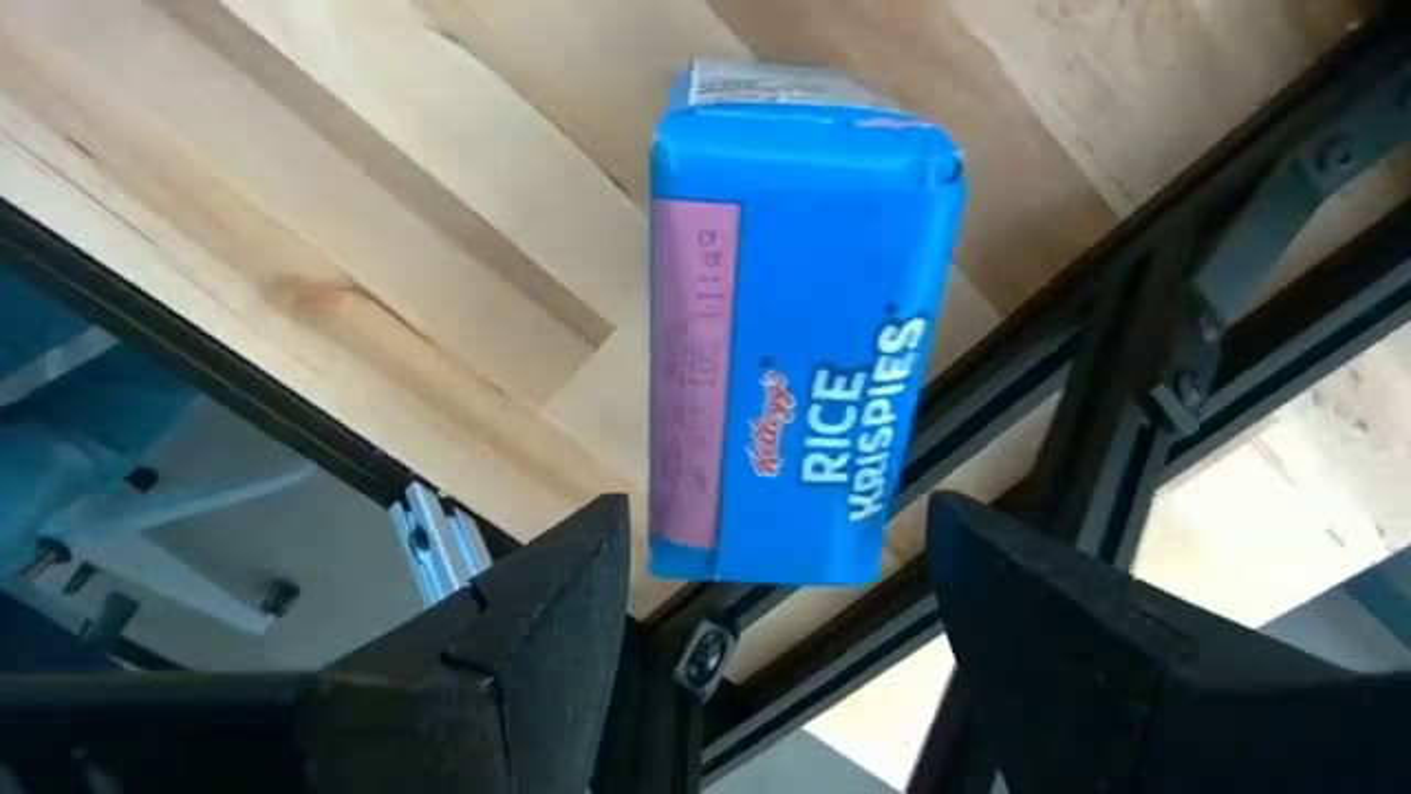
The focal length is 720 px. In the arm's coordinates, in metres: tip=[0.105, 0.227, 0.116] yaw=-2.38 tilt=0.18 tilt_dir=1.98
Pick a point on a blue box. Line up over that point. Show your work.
Blue box: at (805, 177)
Where the gripper would land: (789, 509)
Error right in the picture ≈ 0.000 m
Error up in the picture ≈ 0.050 m
Picture right, in the arm's axes = (cos(yaw), sin(yaw)) = (cos(-2.38), sin(-2.38)) = (-0.724, -0.690)
Picture up, in the arm's axes = (-sin(yaw), cos(yaw)) = (0.690, -0.724)
Move = error right · picture right + error up · picture up = 0.000 · (-0.724, -0.690) + 0.050 · (0.690, -0.724) = (0.034, -0.036) m
New position = tip + move = (0.105, 0.227) + (0.034, -0.036) = (0.139, 0.191) m
Length of the move = √(0.034² + (-0.036)²) = 0.050 m
Lined up before moving (within 0.02 m)? 0.050 ≥ 0.02, so no
